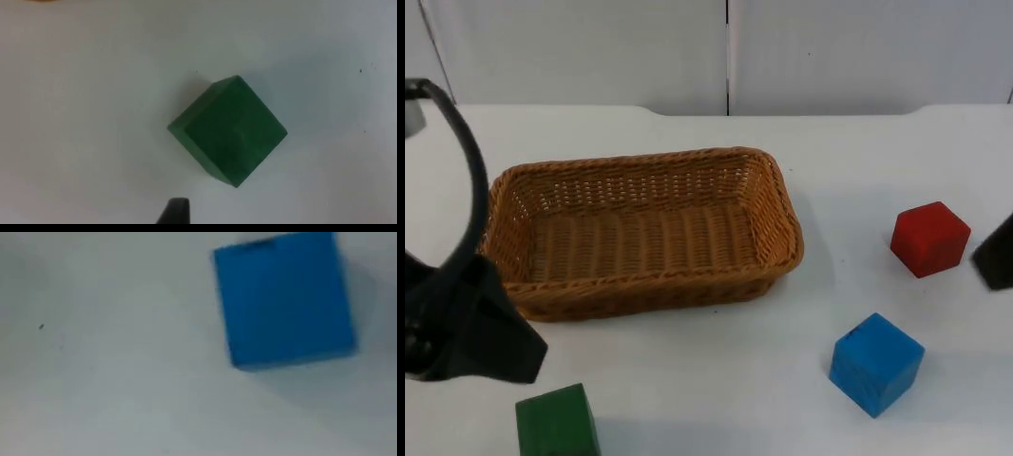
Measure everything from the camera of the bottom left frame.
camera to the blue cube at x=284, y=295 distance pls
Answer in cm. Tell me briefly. The blue cube at x=284, y=295 sits 26.7 centimeters from the camera.
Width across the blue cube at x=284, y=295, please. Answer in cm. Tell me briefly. The width across the blue cube at x=284, y=295 works out to 4.8 centimeters.
